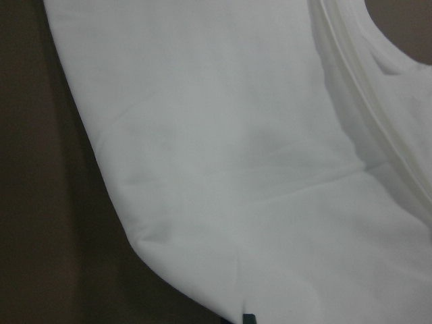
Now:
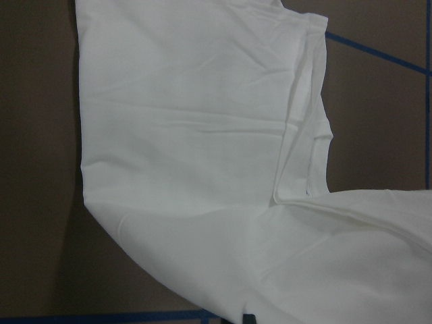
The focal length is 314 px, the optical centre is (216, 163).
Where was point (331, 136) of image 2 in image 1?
out of view
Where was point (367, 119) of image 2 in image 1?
out of view
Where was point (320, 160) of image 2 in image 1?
out of view
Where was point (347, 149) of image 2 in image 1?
out of view
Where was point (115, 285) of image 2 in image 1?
out of view
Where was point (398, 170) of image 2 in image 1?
out of view
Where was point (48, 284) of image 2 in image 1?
out of view
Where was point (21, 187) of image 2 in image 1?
out of view
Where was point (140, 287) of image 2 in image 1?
out of view
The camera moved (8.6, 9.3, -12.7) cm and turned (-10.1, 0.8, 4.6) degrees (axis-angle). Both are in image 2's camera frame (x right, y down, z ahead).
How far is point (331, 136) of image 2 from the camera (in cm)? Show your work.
Match in image 1: out of view, so can't triangulate
Depth by eye ≈ 46.2 cm
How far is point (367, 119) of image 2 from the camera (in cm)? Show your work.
Match in image 1: out of view, so can't triangulate
Depth by eye ≈ 49.8 cm
